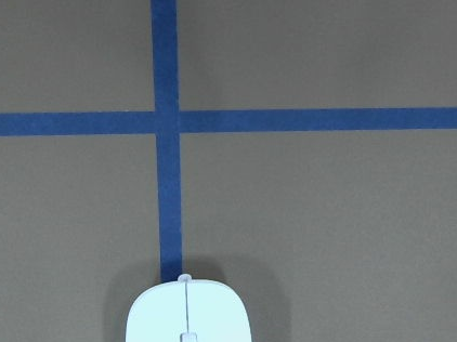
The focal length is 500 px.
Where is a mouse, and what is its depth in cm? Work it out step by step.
Position in the image: (188, 326)
Edge pixels: (127, 323), (248, 323)
Apparent span = 248 - 127 = 121 px
Physical span ≈ 5.3 cm
Depth = focal length × physical span / apparent span = 500 × 5.3 / 121 = 21.9 cm
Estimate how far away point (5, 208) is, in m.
0.215
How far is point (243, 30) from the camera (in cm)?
20.3
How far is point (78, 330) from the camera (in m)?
0.235
